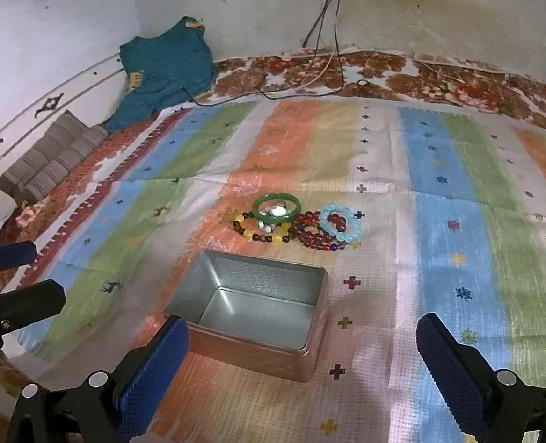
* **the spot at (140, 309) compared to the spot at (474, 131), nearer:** The spot at (140, 309)
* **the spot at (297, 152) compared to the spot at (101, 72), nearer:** The spot at (297, 152)
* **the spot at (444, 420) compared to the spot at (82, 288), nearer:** The spot at (444, 420)
